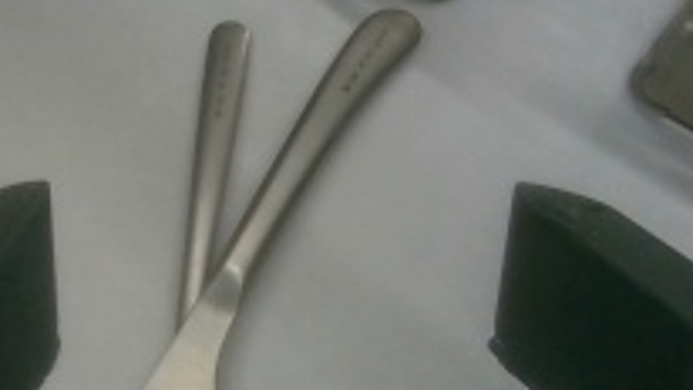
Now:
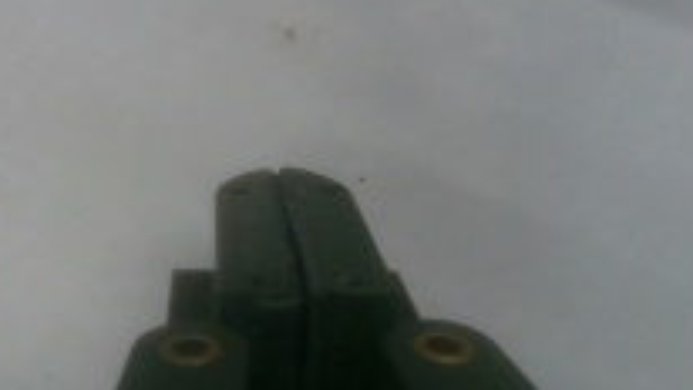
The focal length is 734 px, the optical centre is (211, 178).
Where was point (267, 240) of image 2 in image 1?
on the gripper
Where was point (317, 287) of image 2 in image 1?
on the gripper
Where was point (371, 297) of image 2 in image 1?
on the gripper
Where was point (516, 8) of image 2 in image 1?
out of view
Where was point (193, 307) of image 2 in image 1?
on the gripper
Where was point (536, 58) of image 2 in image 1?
out of view
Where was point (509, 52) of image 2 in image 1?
out of view
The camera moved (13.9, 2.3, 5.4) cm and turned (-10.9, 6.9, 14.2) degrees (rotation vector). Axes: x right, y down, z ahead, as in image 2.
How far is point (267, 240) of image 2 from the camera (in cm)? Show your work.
In image 1: it moves with the camera, so can't triangulate
Depth by eye ~ 8.8 cm
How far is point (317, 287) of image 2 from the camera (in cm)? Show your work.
In image 1: it moves with the camera, so can't triangulate
Depth by eye ~ 7.8 cm
